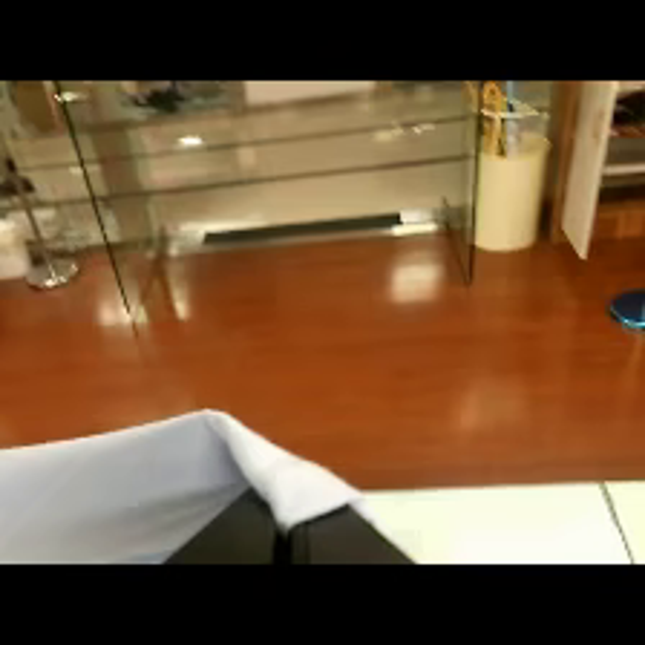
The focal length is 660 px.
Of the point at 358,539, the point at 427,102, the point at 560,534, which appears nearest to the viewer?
the point at 358,539

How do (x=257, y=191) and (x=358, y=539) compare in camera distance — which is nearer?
(x=358, y=539)

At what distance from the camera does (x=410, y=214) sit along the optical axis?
1460 millimetres

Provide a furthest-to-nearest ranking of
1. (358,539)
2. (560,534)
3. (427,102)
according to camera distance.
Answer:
(427,102) → (560,534) → (358,539)

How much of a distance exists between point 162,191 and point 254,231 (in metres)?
0.226

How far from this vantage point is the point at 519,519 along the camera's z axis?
30.25 inches

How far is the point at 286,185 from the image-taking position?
145.4 centimetres

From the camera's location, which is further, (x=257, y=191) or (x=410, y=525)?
(x=257, y=191)

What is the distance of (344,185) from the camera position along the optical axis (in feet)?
4.723

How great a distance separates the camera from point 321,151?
4.590ft

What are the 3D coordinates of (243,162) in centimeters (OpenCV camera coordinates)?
(-8.0, -42.6, 143.1)

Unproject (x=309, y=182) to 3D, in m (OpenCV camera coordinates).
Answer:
(0.065, -0.386, 1.445)

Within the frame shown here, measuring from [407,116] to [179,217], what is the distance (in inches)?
21.53

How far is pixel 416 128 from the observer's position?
52.65 inches

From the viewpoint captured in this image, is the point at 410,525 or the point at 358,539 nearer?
the point at 358,539

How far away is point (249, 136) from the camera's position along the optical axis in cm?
139.4

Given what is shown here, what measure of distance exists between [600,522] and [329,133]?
93.7 cm

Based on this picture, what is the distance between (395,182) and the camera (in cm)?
141.5

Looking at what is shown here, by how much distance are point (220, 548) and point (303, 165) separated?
1.364m

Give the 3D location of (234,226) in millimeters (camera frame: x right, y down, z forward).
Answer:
(-105, -308, 1526)

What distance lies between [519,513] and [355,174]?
2.876 ft

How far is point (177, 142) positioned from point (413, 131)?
495mm

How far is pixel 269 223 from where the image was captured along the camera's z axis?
1.513 metres
